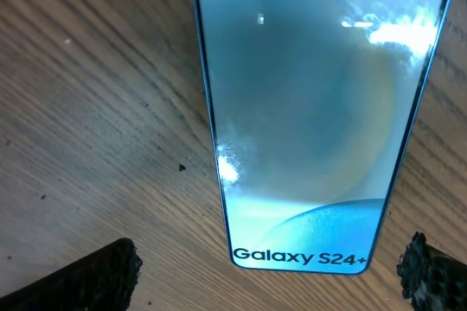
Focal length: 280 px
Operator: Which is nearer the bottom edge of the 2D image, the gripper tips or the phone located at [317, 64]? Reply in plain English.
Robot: The gripper tips are nearer the bottom of the 2D image than the phone located at [317, 64].
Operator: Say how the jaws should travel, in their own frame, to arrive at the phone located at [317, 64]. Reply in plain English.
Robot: Move the gripper 0.015 m right, 0.059 m up and 0.024 m forward.
